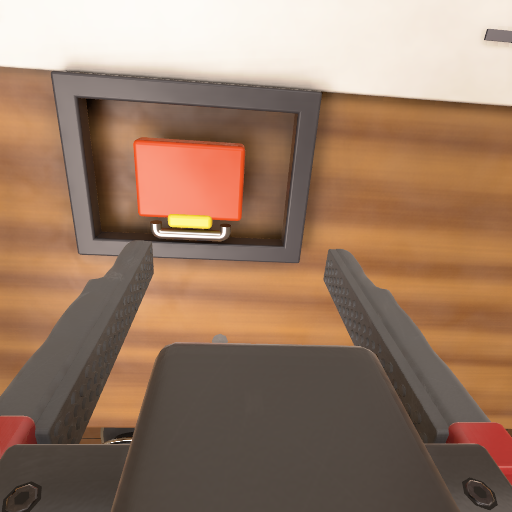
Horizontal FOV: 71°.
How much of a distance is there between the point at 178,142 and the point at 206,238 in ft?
0.217

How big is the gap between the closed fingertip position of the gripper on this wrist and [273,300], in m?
0.150

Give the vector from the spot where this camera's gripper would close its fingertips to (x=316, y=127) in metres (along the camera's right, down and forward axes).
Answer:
(0.046, -0.086, 0.062)

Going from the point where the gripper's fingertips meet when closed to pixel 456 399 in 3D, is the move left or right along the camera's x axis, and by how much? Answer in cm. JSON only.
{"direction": "right", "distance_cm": 5.5}

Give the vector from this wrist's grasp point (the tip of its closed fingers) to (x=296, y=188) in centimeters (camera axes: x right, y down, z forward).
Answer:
(3.5, -4.9, 7.8)

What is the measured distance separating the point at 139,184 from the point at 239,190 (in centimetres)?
6.5

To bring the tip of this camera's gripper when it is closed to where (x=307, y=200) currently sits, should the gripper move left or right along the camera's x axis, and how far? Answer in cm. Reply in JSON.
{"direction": "right", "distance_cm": 4.3}

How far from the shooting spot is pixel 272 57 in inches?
8.93

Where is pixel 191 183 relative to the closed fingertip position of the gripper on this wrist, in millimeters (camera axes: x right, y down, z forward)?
(-35, -49, 63)

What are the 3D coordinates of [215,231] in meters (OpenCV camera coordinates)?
(-0.029, -0.017, 0.251)

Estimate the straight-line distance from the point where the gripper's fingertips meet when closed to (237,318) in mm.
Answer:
159

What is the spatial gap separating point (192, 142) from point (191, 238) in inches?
2.54

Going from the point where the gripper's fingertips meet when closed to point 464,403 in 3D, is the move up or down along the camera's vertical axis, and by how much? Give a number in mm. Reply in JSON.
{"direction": "down", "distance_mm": 33}

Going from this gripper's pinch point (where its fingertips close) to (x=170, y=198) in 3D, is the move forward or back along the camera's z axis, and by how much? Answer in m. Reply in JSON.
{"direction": "forward", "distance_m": 0.067}

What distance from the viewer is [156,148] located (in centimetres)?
22.1

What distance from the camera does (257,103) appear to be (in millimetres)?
223

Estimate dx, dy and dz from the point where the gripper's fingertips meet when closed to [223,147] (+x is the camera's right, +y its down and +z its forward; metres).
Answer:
(-0.013, -0.070, 0.055)

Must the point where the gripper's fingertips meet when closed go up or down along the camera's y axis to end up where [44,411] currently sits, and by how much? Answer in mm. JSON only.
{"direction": "down", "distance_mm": 31}

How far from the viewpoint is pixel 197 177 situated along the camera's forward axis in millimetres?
230

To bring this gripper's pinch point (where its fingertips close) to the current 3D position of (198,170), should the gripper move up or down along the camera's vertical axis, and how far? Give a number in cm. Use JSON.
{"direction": "up", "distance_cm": 5.7}
